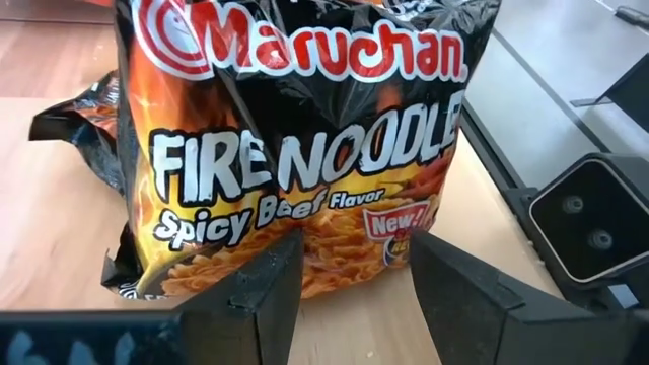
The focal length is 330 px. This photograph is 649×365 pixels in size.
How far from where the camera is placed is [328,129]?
8.7 centimetres

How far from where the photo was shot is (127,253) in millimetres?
108

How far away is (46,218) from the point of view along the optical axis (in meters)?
0.135

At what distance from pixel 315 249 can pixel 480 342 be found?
0.180 ft

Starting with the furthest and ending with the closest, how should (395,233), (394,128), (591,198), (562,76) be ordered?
(562,76), (591,198), (395,233), (394,128)

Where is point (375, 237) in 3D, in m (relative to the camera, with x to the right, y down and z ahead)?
(0.016, 0.018, 0.111)

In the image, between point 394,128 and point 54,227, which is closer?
point 394,128

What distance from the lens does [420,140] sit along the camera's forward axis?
98 mm

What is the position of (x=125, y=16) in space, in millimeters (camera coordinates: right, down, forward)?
(-44, -37, 71)

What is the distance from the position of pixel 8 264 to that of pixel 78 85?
109 mm

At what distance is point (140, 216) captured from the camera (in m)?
0.091

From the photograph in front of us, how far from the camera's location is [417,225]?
0.116 m

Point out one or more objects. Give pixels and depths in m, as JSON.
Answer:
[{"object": "upright Fire Noodle packet", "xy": [304, 152], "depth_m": 0.089}]

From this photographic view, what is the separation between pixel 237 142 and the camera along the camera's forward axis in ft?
0.270

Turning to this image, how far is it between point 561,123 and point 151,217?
2.203 metres

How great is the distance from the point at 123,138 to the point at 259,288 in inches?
2.44

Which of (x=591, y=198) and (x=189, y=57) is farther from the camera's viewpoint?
(x=591, y=198)

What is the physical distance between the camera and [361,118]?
0.290 ft
